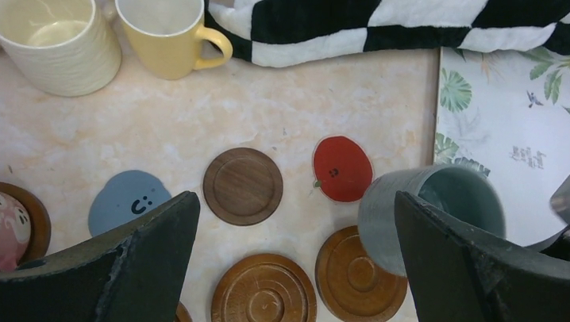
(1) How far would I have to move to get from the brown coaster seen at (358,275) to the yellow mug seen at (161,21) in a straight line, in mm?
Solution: 363 mm.
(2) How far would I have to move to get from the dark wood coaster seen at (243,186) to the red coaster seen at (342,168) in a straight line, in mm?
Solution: 126 mm.
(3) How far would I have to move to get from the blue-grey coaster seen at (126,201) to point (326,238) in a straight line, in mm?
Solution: 223 mm.
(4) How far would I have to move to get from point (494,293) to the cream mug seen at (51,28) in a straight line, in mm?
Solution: 483 mm.
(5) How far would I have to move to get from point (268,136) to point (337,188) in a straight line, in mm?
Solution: 106 mm.
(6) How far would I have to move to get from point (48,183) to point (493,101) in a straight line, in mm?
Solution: 588 mm.
